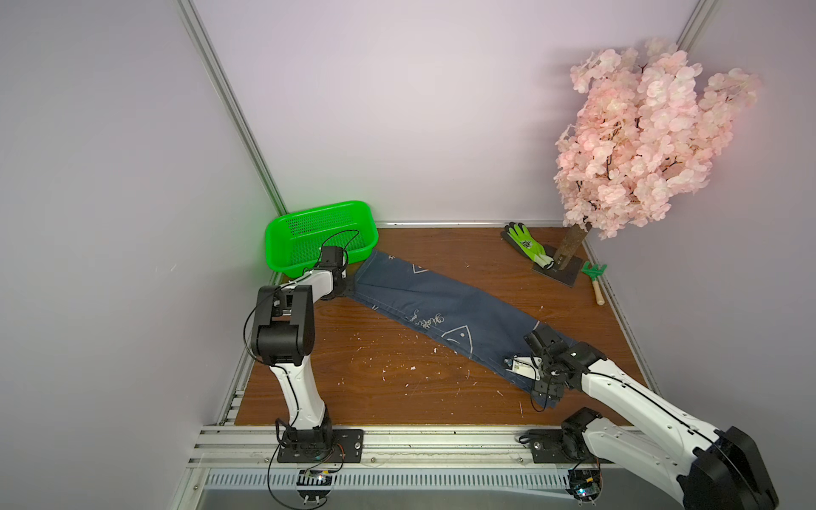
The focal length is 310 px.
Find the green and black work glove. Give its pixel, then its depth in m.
(535, 252), 1.118 m
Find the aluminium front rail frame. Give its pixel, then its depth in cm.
(393, 456), 74.3 cm
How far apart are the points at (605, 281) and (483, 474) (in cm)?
77.6
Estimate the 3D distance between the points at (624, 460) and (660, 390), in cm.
45.8
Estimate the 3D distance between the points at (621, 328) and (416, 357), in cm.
65.3
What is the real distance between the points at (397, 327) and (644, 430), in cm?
63.4
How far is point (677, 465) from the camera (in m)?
0.48
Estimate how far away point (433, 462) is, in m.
0.74
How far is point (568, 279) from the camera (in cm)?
106.1
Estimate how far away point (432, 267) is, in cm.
109.7
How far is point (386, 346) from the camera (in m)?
0.92
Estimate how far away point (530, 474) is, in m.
0.71
